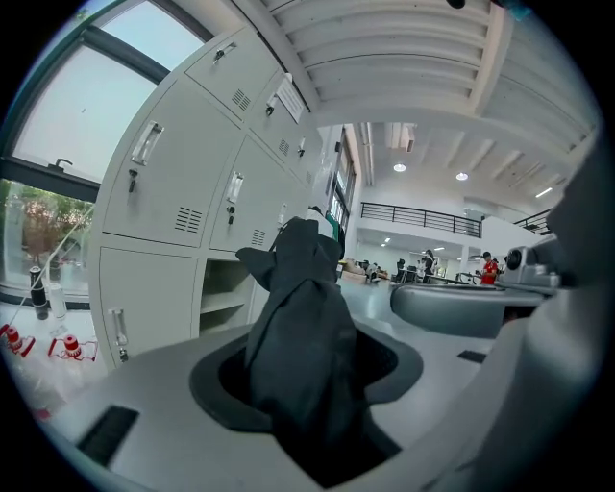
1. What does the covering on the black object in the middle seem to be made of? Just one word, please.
Fabric
2. Camera-to-point at column 300, row 322 range (meters)? No need to be exact. Just the number.
0.07
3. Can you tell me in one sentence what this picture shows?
A fisheye view of a bright, high-ceilinged indoor space with pale lockers beside a window, a dark cloth-covered object in front, and people in the background.
4. Tell me how far it is between pixel column 206, row 135 and the point at column 300, row 322. Answer in meters. No need to be exact. Just the number.
0.50
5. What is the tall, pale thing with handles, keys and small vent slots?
It is a set of lockers.
6. How far off is pixel column 206, row 135 from whoever took this picture (meters)? No need to be exact. Just the number.
0.30
